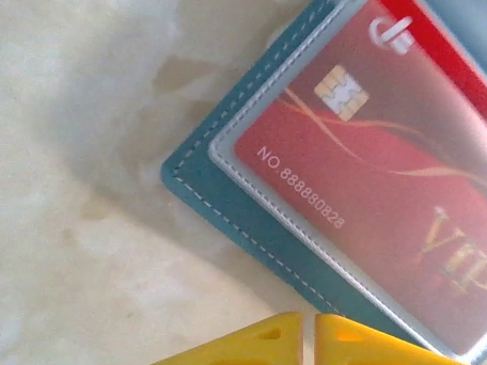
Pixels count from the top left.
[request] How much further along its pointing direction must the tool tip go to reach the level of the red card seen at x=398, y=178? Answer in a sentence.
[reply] The axial distance from the jaws to the red card seen at x=398, y=178 is 2.4 centimeters.
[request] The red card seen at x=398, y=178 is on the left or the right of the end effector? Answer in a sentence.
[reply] From the hand's current position, the red card seen at x=398, y=178 is to the right.
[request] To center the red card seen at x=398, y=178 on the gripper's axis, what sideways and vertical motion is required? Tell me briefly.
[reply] It's 2.2 centimeters right and 2.7 centimeters up.
